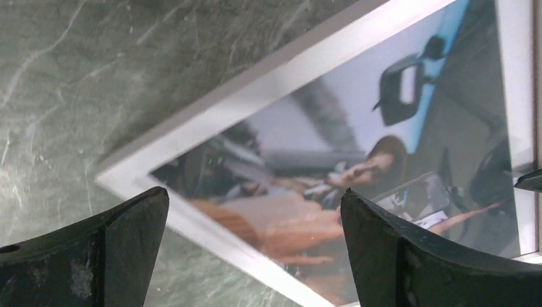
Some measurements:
- If I'm looking through this camera, how far away is the spot at [200, 42]? Answer in cm.
= 27
- Length of the straight line joining the spot at [239, 72] and the spot at [253, 295]? Answer in cm.
= 30
- Depth-wise, which is further back, the spot at [239, 72] or the spot at [71, 107]?
= spot at [239, 72]
- The spot at [166, 281] and the spot at [253, 295]: which is further from the camera?
= spot at [253, 295]
- So how far away from us is the spot at [464, 203] in this picture? Answer in cm.
= 31
- What distance is the spot at [84, 183] from the camera at? Answer in cm.
= 26
